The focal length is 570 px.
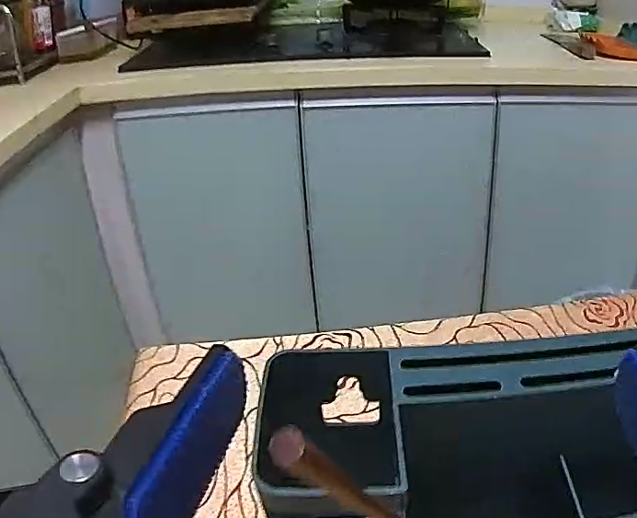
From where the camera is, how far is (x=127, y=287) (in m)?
1.225

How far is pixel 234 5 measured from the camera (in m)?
1.031

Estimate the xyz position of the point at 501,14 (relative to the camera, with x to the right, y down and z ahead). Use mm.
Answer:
(481, -664, 1378)

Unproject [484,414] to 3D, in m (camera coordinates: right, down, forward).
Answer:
(0.067, 0.066, 0.224)

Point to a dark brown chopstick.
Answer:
(344, 494)

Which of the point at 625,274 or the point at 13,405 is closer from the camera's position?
the point at 13,405

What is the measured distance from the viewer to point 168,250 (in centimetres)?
116.8

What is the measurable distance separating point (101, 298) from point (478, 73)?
877 mm

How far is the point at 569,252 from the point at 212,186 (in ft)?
2.482

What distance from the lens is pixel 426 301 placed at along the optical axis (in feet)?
3.972

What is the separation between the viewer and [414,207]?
1.091 meters

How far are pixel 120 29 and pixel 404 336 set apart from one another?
47.71 inches

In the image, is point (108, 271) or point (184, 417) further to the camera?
point (108, 271)

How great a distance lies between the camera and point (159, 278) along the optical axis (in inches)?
47.48

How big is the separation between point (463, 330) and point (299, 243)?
0.675 m

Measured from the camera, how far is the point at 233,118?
100.7cm

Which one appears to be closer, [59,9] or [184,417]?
[184,417]

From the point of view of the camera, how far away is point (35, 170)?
34.30 inches
